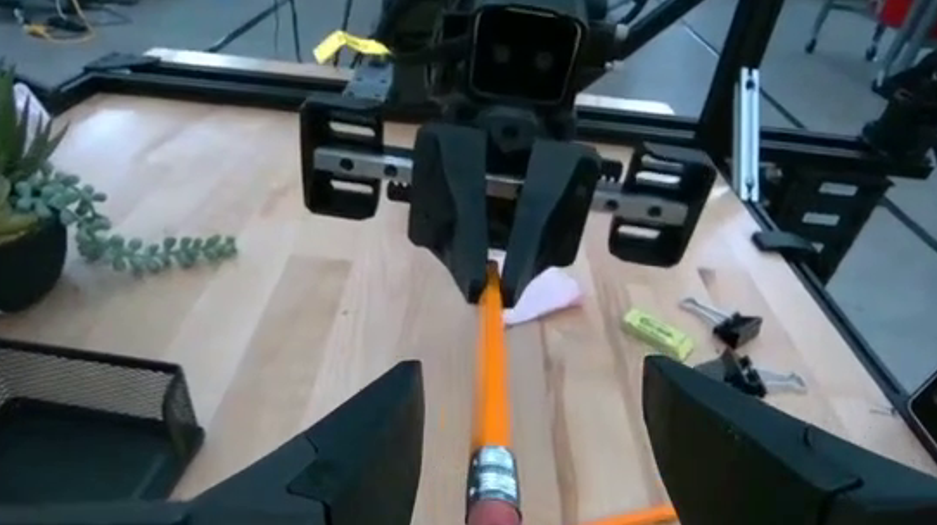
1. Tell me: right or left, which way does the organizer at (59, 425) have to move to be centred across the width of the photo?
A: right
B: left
A
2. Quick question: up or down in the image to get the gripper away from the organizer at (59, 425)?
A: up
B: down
A
